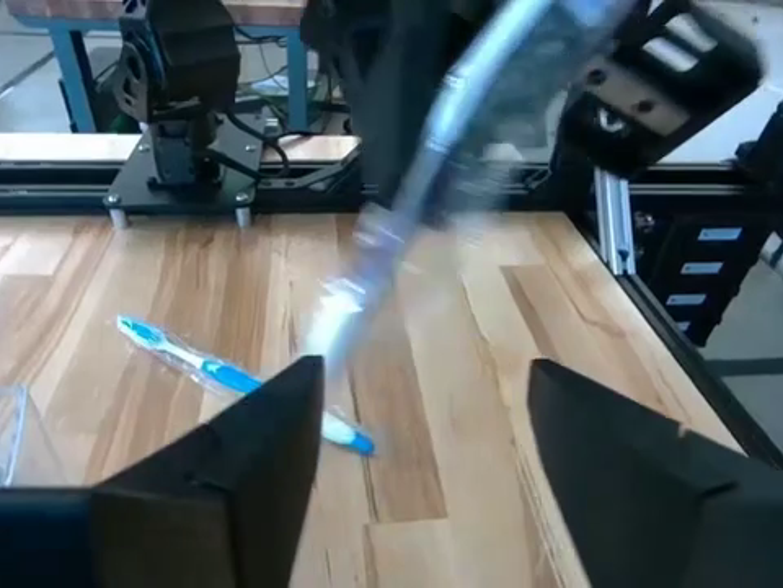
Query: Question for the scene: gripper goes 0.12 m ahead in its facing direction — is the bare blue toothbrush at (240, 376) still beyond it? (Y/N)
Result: Y
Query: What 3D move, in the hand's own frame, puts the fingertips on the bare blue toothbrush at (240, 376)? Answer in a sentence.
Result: You'd move 0.097 m to the left, 0.099 m down and 0.189 m forward.
